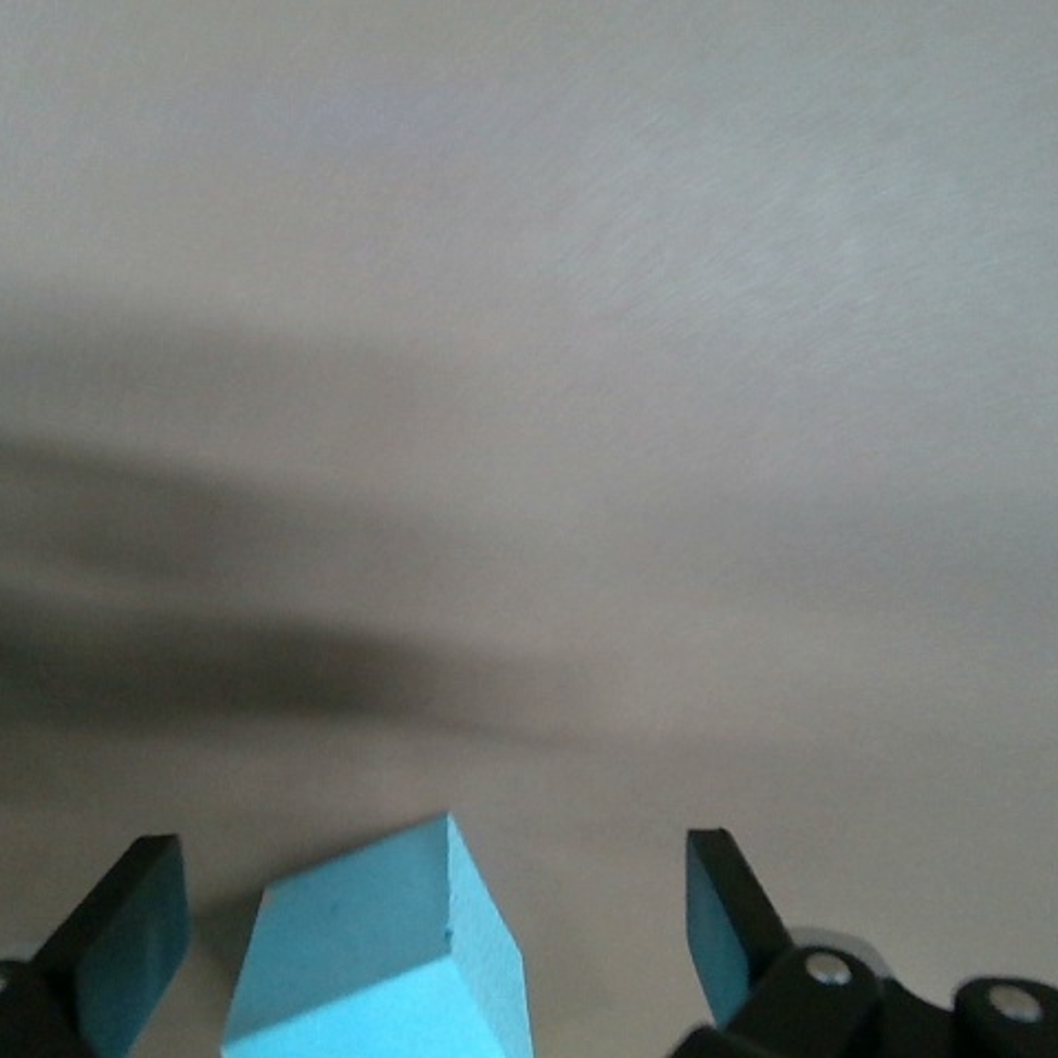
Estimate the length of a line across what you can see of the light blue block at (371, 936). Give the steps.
Real span ≈ 7.2 cm
Edge pixels: (252, 936), (510, 936)
Apparent span = 510 − 252 = 258 px
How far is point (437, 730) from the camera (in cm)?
24.0
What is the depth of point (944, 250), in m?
0.211
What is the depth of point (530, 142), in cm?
19.8
